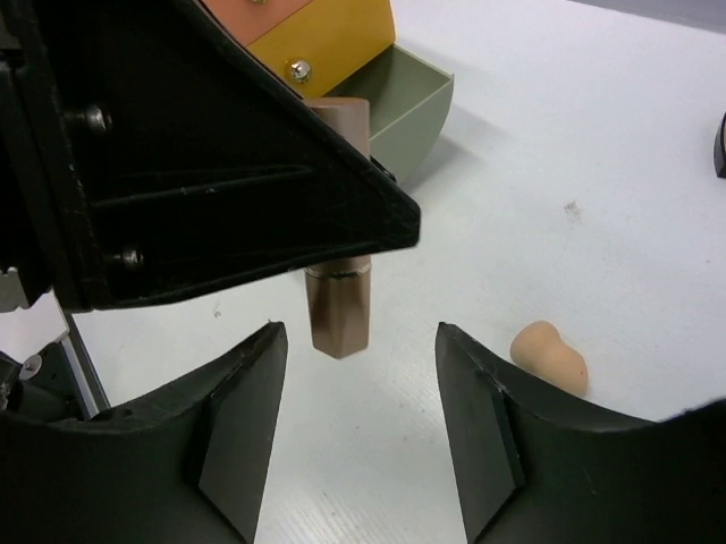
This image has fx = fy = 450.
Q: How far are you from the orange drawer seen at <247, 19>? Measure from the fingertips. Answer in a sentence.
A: The gap between the jaw tips and the orange drawer seen at <247, 19> is about 32.4 cm.
